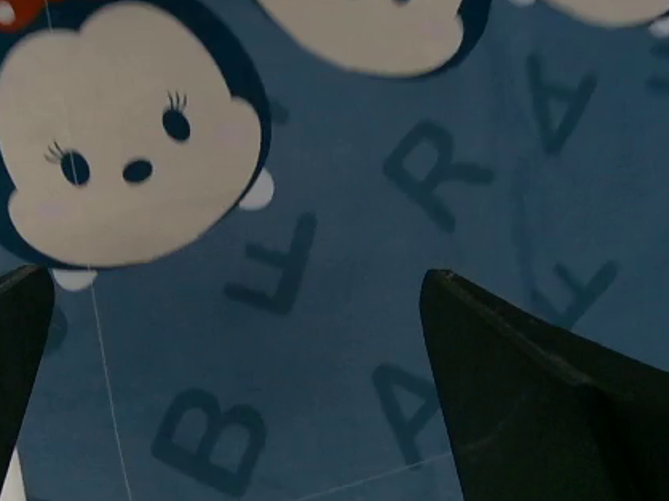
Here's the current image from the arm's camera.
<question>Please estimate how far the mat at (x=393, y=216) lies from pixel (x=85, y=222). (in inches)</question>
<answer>~6.4 in</answer>
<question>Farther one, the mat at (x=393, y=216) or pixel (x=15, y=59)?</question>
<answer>The mat at (x=393, y=216)</answer>
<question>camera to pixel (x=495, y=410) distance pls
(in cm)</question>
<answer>~10.9 cm</answer>
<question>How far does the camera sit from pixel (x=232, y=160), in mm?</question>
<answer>~318 mm</answer>
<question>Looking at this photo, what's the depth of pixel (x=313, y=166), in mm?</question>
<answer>~332 mm</answer>
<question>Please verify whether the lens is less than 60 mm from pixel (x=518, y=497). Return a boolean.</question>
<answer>False</answer>
